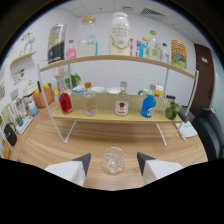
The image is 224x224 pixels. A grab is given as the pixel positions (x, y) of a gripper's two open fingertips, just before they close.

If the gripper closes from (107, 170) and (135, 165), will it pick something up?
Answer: No

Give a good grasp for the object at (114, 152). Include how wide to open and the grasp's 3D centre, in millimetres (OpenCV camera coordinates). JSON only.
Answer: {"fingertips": [[99, 161], [127, 163]], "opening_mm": 90, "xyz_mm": [4, 158, 243]}

